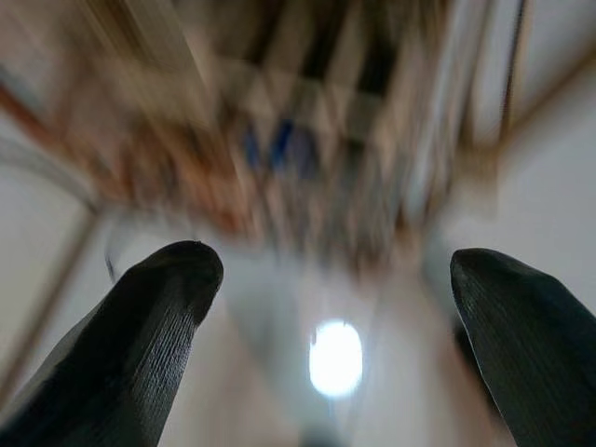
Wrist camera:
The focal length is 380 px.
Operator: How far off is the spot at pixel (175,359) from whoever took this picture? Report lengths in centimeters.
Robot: 7.7 centimeters
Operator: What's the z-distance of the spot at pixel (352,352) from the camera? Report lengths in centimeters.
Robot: 68.8 centimeters
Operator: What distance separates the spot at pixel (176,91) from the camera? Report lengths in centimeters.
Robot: 25.3 centimeters
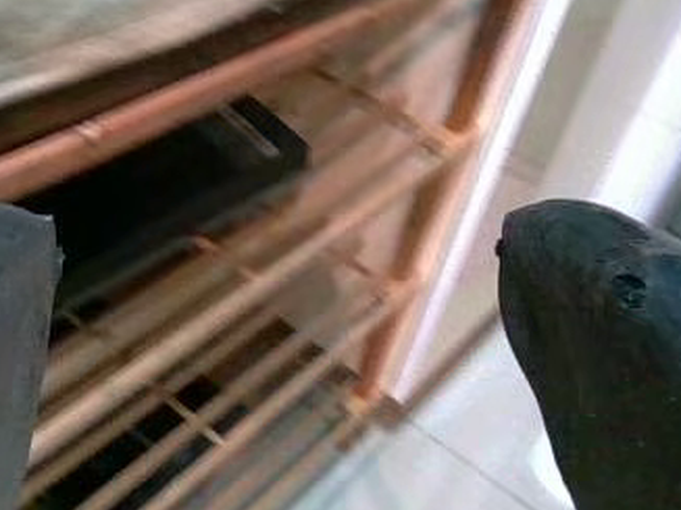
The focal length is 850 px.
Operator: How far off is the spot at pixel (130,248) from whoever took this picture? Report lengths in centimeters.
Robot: 52.8 centimeters
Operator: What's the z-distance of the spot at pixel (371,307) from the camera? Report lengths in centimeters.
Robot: 88.2 centimeters
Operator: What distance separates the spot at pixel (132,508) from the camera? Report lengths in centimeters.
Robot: 69.7 centimeters
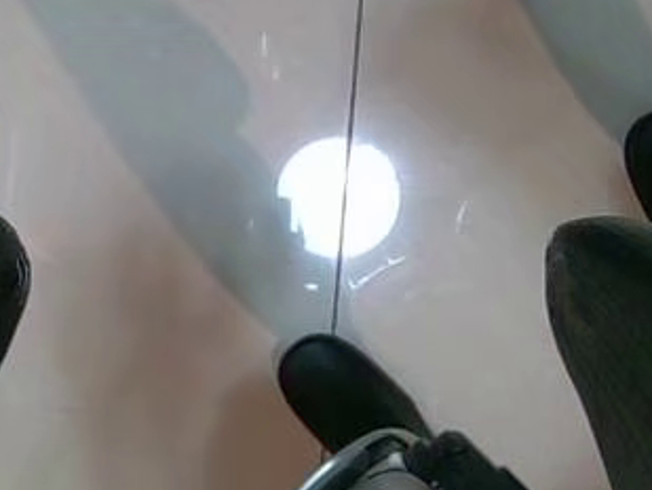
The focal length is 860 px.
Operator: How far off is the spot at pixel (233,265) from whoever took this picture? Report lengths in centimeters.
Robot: 68.3 centimeters
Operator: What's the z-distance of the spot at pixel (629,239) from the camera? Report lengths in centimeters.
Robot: 9.4 centimeters
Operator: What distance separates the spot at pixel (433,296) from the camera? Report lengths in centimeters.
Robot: 69.3 centimeters
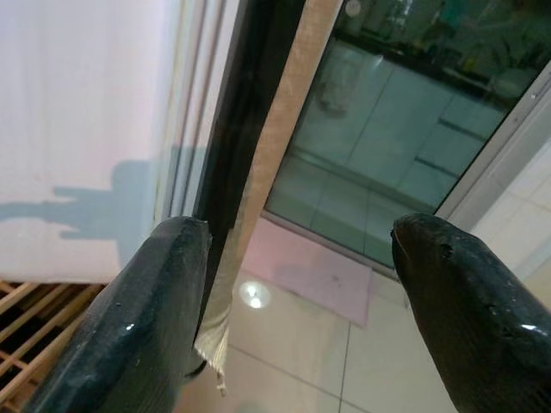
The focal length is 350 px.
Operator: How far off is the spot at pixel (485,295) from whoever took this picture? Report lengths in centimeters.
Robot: 6.3 centimeters
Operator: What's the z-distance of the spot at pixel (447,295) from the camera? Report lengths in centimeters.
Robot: 7.2 centimeters
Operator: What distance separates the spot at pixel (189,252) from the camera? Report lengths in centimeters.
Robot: 7.7 centimeters
